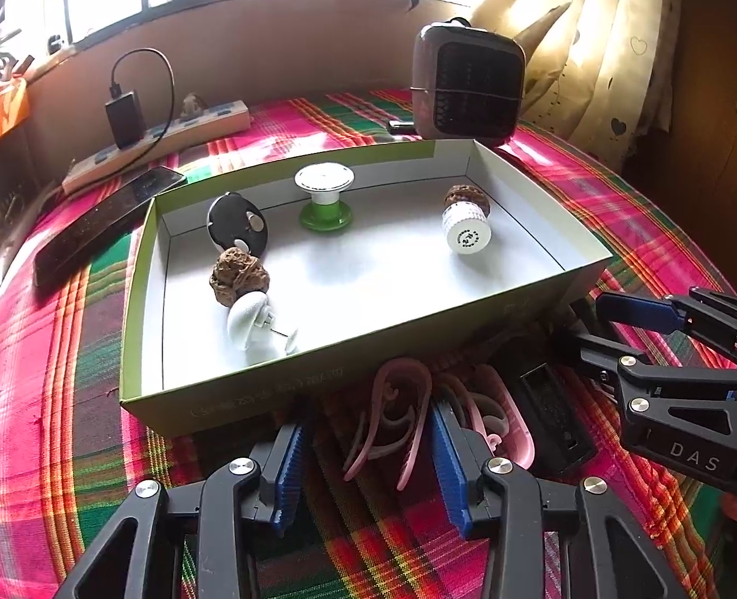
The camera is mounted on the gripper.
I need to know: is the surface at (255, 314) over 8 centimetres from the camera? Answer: yes
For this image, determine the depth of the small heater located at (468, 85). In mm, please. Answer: It's roughly 257 millimetres from the lens.
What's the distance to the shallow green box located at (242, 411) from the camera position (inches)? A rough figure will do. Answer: Roughly 4 inches from the viewpoint.
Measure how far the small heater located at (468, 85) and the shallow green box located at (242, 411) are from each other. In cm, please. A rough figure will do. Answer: They're about 32 centimetres apart.
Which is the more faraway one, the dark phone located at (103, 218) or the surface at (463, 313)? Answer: The dark phone located at (103, 218) is further away.
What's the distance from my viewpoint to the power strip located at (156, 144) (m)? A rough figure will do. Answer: Estimated at 0.29 metres.
